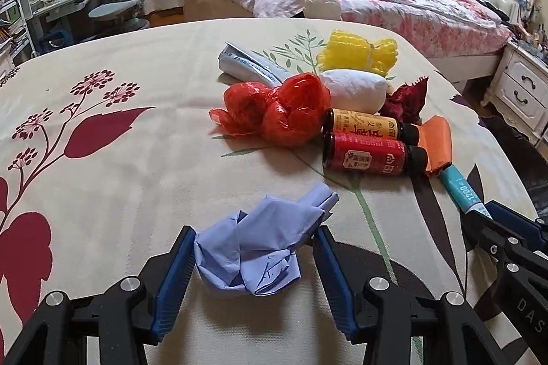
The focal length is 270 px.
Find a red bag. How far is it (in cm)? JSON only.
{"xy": [285, 115], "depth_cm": 15.8}
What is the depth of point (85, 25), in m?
1.991
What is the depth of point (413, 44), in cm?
76.5
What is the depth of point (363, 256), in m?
0.128
